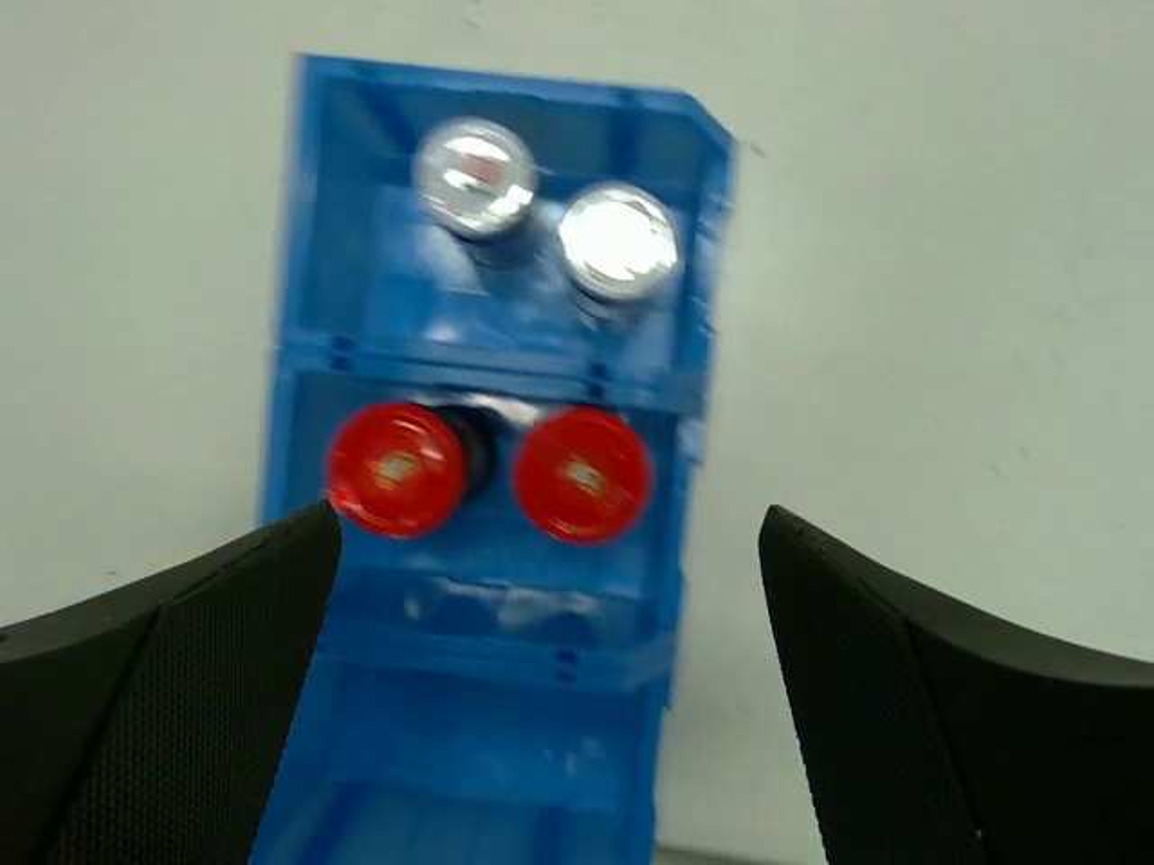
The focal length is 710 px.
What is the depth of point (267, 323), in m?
0.48
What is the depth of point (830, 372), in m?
0.47
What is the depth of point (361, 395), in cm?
41.1
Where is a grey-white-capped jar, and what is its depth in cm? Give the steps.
Location: (615, 233)
Opposite edges: (603, 182), (635, 310)
Size in pixels = √((635 - 603)² + (310 - 182)²) = 132 px
Real size ≈ 7.0 cm
Depth = focal length × real size / size in pixels = 710 × 7.0 / 132 = 37.7 cm
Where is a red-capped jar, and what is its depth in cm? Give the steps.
Location: (583, 473)
Opposite edges: (514, 475), (651, 475)
Size in pixels = 651 - 514 = 137 px
Real size ≈ 6.7 cm
Depth = focal length × real size / size in pixels = 710 × 6.7 / 137 = 34.7 cm
